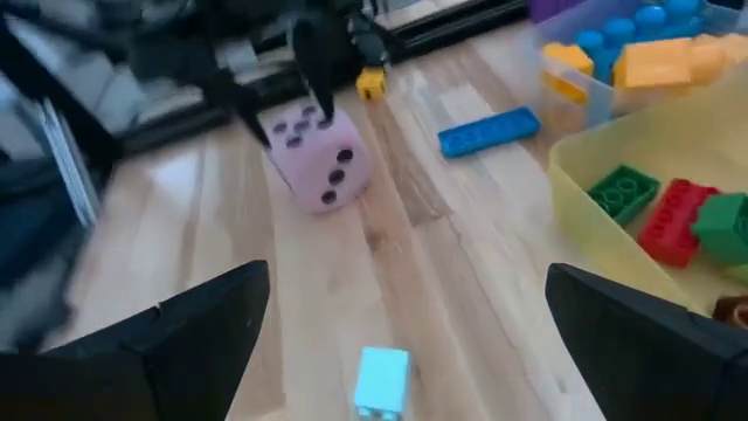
> Tell me how far the end effector's fingertips are from the blue block @ (510,126). I need it in centimeters. Leave out the unit.
31.8
> State the lateral offset of the pink die @ (320,157) with respect to the gripper tips. I need it in centimeters. Leave out the unit. Use signs: + is right.
-6.0
> would 20 cm of forward travel leave the gripper short of the red block @ (669,240)
no
> Would the hand remain short of the pink die @ (320,157) following a 58 cm forward move along its axis?
no
